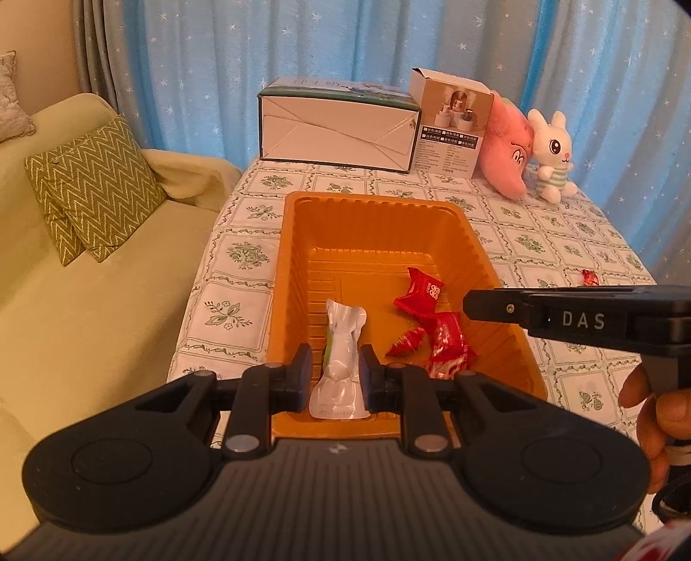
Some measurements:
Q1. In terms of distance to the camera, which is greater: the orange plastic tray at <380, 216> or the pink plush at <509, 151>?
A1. pink plush

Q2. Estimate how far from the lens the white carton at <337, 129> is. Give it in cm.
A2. 52

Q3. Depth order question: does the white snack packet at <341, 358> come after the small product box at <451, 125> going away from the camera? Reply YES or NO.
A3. NO

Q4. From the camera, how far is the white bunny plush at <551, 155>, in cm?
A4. 50

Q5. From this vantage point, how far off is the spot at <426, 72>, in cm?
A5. 49

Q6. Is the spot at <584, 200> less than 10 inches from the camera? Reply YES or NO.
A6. NO

